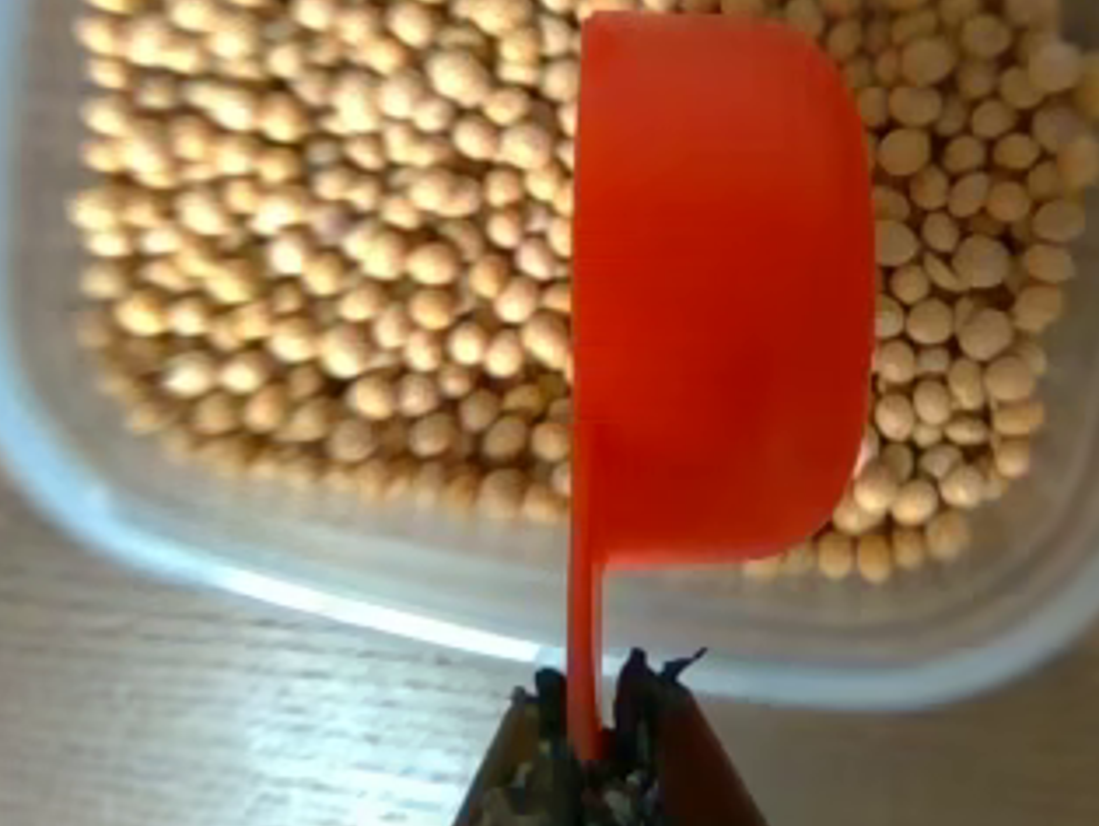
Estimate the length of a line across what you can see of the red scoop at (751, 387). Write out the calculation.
Real span: about 2.6 cm
Opposite edges: (574, 385), (865, 389)
Span in the image = sqrt((865 - 574)^2 + (389 - 385)^2) = 291 px
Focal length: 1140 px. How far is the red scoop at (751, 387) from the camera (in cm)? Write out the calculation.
Depth = focal length * real span / span in the image = 1140 * 2.6 / 291 = 10.2 cm
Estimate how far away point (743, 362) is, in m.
0.098
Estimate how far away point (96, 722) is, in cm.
23.6
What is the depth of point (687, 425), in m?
0.098
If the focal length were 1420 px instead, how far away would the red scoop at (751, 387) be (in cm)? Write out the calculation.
Depth = focal length * real span / span in the image = 1420 * 2.6 / 291 = 12.7 cm
